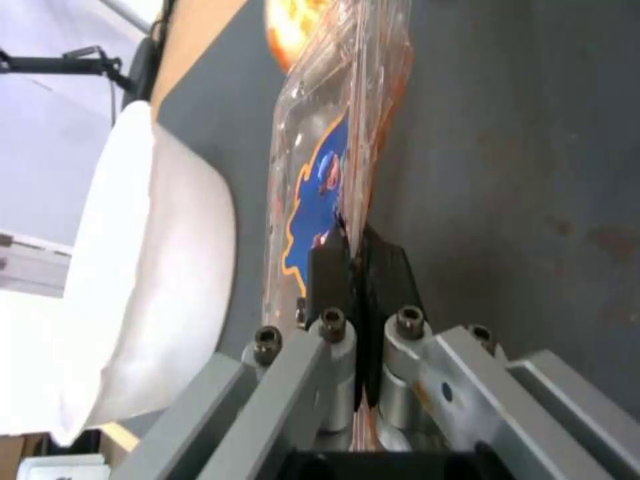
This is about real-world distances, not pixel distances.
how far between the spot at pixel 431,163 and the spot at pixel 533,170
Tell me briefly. About 4.7 centimeters.
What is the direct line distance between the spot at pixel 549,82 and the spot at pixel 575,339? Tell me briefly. Estimated: 8.1 centimeters.
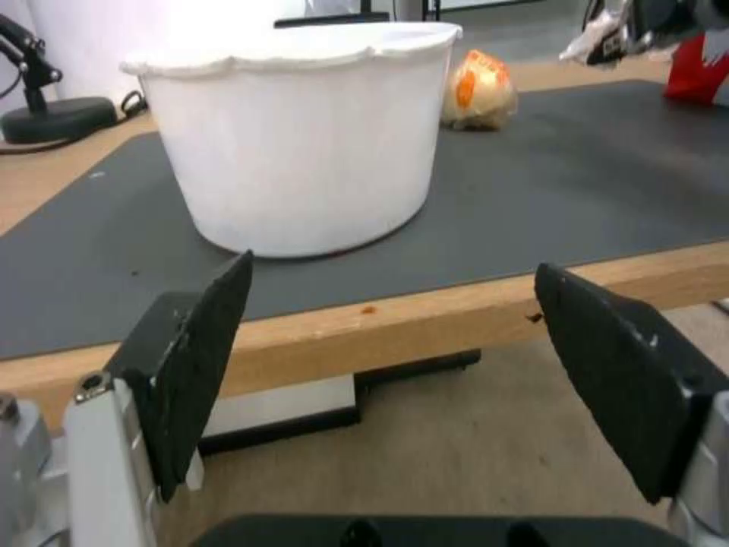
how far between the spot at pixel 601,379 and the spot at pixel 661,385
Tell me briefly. About 1.8 centimeters.
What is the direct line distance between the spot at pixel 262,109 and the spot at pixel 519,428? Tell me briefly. Estimated: 114.4 centimeters.
